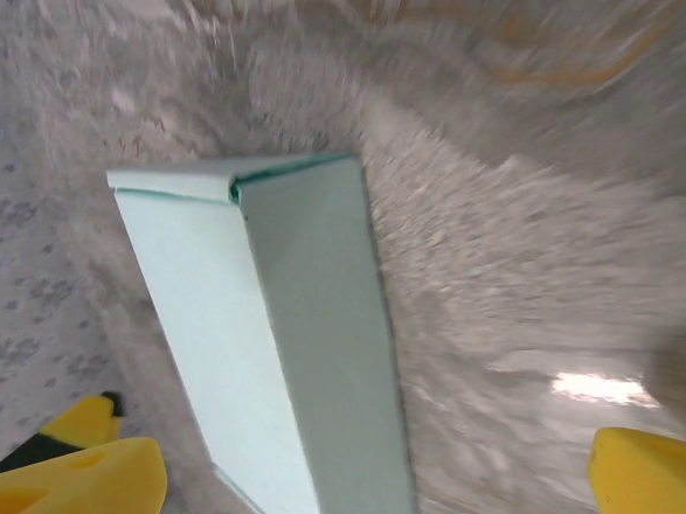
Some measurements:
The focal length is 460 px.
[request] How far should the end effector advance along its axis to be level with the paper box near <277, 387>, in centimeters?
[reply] 4.0 cm.
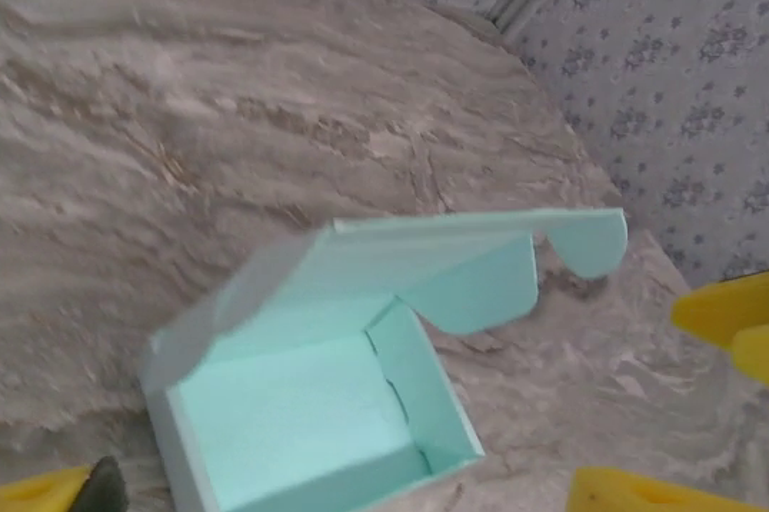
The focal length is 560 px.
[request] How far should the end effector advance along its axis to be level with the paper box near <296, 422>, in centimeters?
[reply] 17.3 cm.
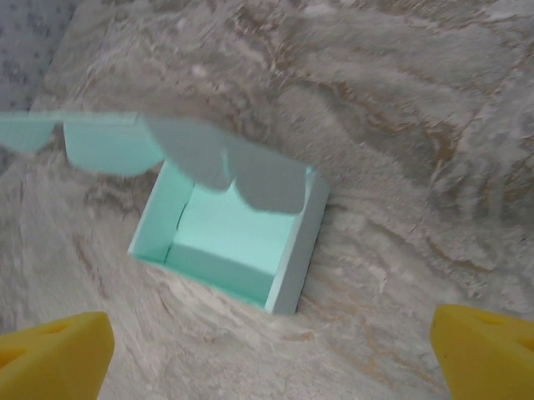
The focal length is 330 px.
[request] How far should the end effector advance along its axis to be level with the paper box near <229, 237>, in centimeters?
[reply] 18.1 cm.
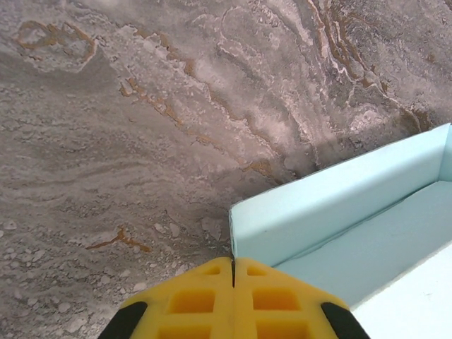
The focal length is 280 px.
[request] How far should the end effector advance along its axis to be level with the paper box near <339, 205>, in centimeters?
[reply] 4.4 cm.
